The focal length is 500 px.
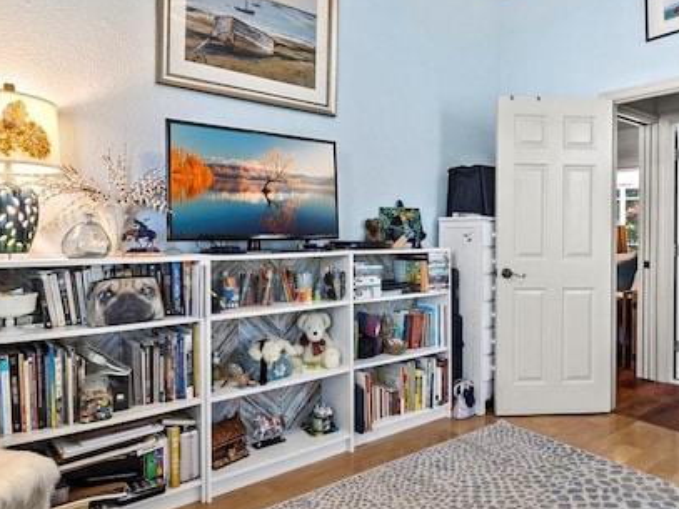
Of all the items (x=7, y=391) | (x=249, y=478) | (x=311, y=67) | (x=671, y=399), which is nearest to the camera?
(x=7, y=391)

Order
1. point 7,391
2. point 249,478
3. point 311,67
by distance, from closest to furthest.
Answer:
point 7,391 → point 249,478 → point 311,67

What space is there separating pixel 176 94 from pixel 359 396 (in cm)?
184

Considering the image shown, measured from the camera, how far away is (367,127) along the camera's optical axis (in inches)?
127

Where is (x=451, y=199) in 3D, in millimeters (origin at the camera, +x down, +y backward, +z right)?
(-386, -3545, 784)

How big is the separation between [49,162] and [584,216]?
304 cm

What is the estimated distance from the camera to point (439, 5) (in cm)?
360

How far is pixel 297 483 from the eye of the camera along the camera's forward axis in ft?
7.86

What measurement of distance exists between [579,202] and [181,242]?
2.51 meters

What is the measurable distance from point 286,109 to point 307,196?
1.67 feet

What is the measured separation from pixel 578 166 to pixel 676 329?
5.82 feet

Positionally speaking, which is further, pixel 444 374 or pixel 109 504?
pixel 444 374

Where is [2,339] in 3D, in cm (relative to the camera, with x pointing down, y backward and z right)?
(29, -174, -116)

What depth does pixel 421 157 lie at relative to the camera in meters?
3.50

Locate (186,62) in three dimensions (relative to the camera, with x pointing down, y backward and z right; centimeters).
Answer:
(-94, -249, -76)

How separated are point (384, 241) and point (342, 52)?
1182 millimetres

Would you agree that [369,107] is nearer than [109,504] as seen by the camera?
No

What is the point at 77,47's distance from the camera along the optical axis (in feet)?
7.21

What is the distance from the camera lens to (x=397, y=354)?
3.01 metres

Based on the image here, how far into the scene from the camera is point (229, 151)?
2.56m

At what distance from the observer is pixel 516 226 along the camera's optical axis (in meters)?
3.31

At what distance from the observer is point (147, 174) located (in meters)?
2.38
